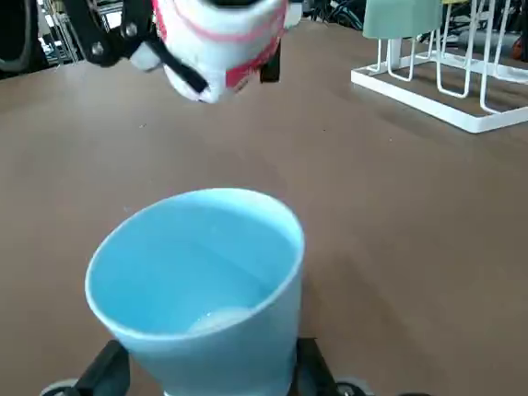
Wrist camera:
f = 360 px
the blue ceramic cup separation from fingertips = 3.1 centimeters
